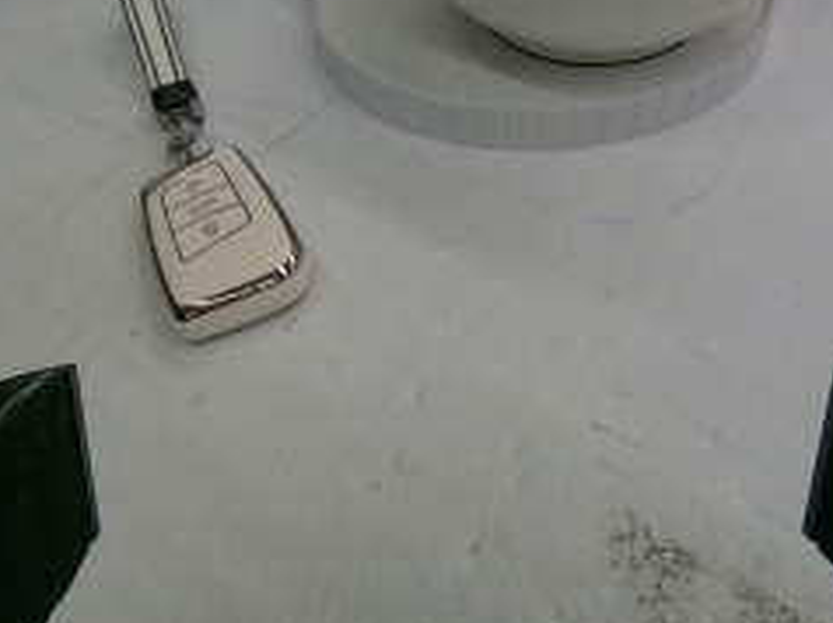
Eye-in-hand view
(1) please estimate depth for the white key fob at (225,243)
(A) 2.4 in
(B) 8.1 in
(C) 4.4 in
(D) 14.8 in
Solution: B
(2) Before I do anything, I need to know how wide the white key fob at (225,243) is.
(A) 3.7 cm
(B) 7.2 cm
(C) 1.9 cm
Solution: A
